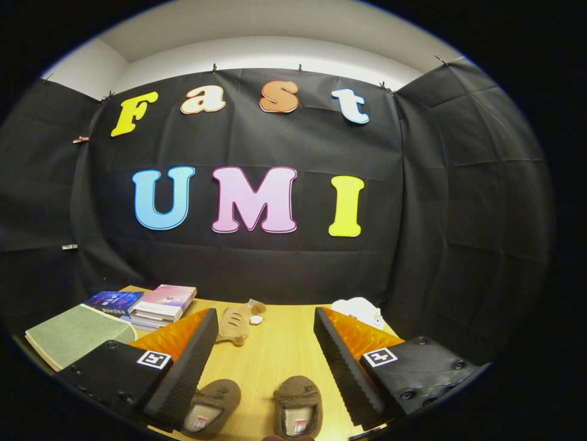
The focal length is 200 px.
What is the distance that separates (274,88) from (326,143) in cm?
44.2

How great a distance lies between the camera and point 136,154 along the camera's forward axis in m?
0.71

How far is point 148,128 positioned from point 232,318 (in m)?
1.05

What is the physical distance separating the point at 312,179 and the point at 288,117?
0.36m

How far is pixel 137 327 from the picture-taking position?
0.39 m

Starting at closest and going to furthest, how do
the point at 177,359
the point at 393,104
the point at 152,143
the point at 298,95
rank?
1. the point at 177,359
2. the point at 152,143
3. the point at 298,95
4. the point at 393,104

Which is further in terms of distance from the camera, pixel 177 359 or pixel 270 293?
pixel 270 293

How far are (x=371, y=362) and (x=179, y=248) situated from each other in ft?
2.92

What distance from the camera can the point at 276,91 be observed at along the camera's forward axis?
2.714 feet

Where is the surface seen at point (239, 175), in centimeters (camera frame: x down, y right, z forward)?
(-21.8, -22.0, 80.1)

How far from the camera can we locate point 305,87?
2.791 ft

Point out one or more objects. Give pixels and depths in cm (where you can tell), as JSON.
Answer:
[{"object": "tan plush toy", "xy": [237, 322], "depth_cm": 49.2}, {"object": "green book", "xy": [76, 334]}, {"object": "light wooden table", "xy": [270, 356], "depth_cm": 41.1}]

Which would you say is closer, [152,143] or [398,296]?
[152,143]

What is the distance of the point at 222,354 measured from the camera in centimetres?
38.8

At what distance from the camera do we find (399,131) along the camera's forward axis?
0.97 meters

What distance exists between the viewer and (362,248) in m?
0.92

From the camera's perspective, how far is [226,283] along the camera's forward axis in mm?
807

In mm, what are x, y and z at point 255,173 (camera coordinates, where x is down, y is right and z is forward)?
(-228, -157, 814)
